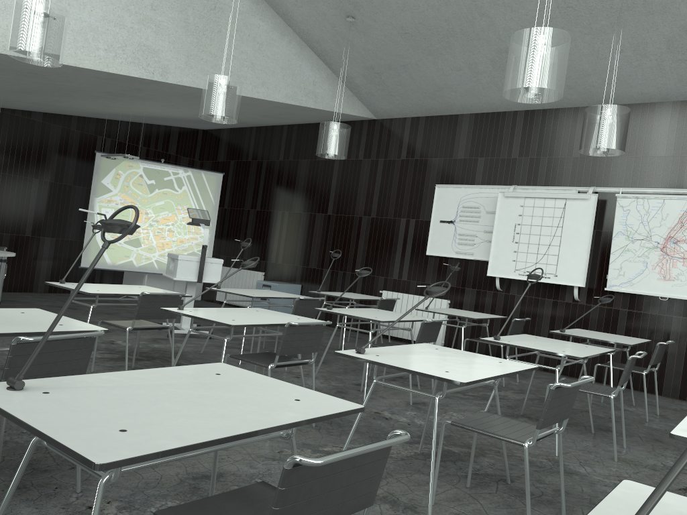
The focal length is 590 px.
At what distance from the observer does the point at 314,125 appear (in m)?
9.82

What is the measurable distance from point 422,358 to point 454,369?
0.24m

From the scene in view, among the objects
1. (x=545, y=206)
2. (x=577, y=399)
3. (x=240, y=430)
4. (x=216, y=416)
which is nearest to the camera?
(x=240, y=430)

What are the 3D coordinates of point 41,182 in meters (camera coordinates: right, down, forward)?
(-4.65, -1.16, 9.15)

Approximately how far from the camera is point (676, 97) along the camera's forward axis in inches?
259

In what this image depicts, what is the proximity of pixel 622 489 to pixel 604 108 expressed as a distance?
4236 mm

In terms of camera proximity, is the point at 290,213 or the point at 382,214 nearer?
the point at 382,214

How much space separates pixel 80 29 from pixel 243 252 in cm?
554

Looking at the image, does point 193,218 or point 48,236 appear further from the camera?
point 48,236

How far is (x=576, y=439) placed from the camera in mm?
4288

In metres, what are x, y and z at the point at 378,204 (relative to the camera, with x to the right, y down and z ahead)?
(0.52, -0.79, 8.89)

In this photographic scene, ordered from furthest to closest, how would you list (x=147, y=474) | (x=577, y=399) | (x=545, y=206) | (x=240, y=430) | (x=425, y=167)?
(x=425, y=167), (x=545, y=206), (x=577, y=399), (x=147, y=474), (x=240, y=430)

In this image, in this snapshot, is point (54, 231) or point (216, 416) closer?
point (216, 416)

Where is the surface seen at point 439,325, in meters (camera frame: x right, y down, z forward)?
(0.81, 0.57, 5.02)

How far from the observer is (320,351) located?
22.4 feet

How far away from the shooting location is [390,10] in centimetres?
662

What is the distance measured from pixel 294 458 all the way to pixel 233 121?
4.84m

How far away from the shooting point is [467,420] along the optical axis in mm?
2842

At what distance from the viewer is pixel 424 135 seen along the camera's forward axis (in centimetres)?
854

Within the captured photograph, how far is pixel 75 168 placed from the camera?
956cm

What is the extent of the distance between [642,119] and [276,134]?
5.82 meters

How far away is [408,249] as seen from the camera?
8.50m

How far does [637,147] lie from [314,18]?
13.3 ft
